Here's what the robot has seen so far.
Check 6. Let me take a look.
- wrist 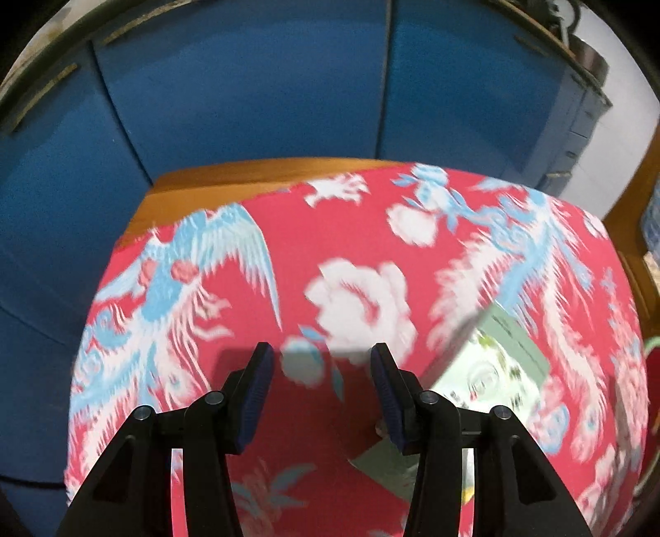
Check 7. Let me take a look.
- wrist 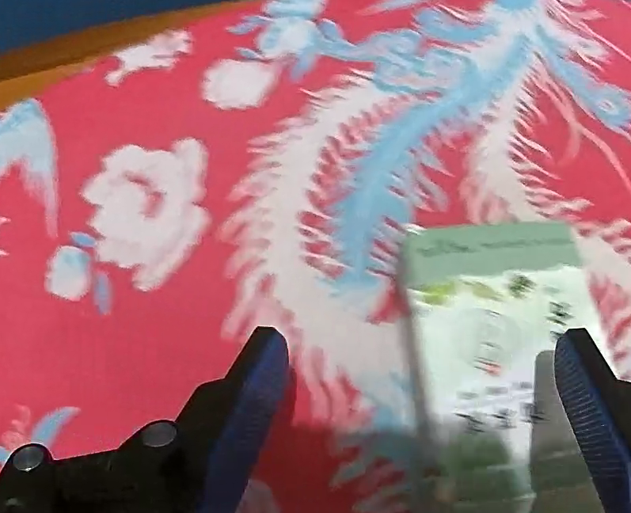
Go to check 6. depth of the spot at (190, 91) 8.5 inches
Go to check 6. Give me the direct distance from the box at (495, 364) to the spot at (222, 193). 9.0 inches
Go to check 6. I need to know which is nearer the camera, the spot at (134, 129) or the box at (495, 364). the box at (495, 364)
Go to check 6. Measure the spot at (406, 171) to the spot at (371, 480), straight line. 8.9 inches
